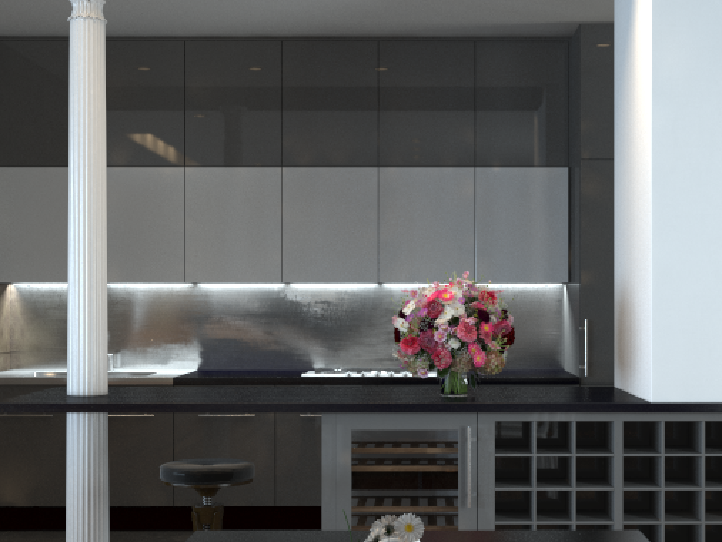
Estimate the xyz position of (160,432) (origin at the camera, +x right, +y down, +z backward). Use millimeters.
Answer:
(-1172, 951, -7470)

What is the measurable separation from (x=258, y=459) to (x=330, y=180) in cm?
177

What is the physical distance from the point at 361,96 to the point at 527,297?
1.67 metres

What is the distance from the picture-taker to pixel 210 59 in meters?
7.93

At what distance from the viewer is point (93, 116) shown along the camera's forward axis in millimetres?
5675

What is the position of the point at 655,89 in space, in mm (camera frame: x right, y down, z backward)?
(1205, -744, -5136)

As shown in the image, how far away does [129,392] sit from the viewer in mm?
5778

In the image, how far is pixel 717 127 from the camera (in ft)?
16.8

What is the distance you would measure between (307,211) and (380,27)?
121 centimetres

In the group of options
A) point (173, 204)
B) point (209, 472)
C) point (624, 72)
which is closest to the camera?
point (209, 472)

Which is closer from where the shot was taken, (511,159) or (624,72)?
(624,72)

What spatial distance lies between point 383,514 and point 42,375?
11.9 feet

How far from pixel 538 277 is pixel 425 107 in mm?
1264

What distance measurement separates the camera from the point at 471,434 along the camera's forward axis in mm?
5183

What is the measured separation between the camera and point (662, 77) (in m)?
5.14

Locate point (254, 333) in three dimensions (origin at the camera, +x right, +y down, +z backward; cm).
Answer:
(-69, 40, -825)

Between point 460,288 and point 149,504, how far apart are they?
2928mm

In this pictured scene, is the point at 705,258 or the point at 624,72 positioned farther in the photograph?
the point at 624,72

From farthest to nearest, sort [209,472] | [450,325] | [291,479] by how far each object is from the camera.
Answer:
[291,479] > [450,325] > [209,472]

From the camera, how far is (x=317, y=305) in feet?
27.0

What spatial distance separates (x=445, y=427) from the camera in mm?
5186

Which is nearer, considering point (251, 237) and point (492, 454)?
point (492, 454)

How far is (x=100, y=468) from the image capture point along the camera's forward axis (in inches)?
222
